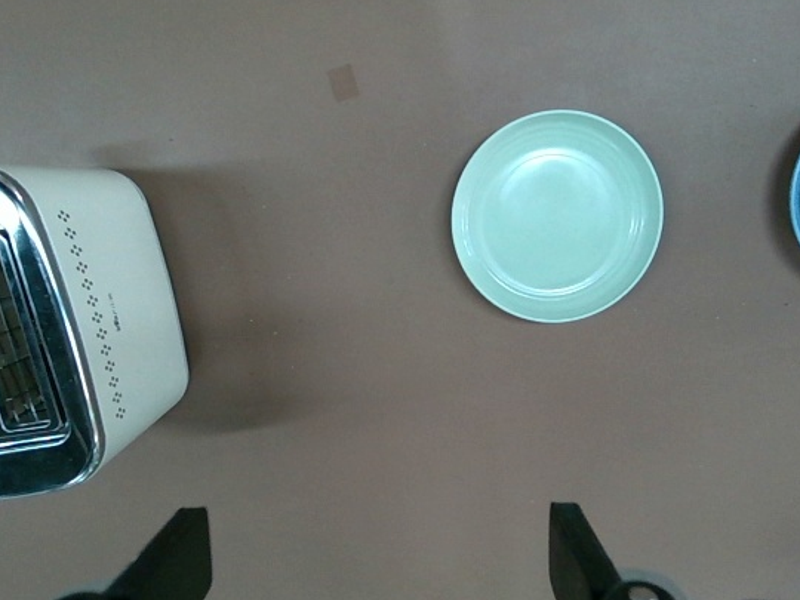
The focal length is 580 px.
<question>Hit the toaster from its left side, as seen in the image: would it move toward the picture's middle?</question>
<answer>Yes.</answer>
<question>Sweeping right in the camera image, does the gripper travel away from or toward the toaster?</question>
<answer>Away from.</answer>
<question>Which way should I slide the crop box to centre the plate at x=557, y=197, left or right?</question>
<answer>Right.</answer>
